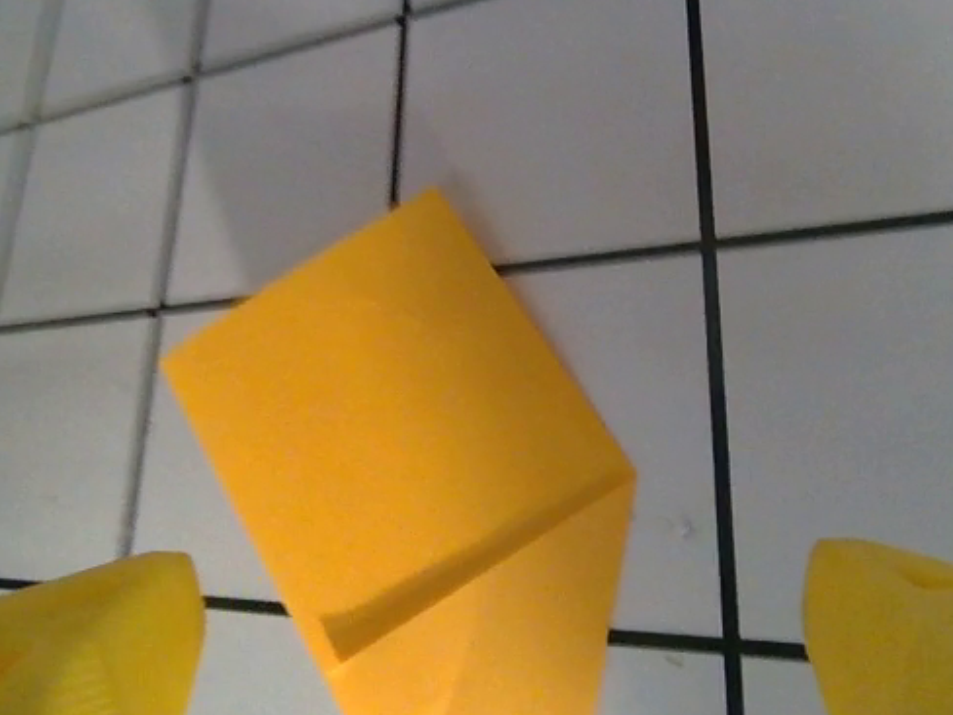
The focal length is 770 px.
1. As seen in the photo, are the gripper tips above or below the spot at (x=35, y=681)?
above
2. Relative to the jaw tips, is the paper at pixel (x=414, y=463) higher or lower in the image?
higher
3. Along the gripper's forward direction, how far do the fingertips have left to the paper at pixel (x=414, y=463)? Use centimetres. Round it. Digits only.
10
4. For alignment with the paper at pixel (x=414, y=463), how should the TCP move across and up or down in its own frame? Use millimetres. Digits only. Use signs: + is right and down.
(-20, 61)
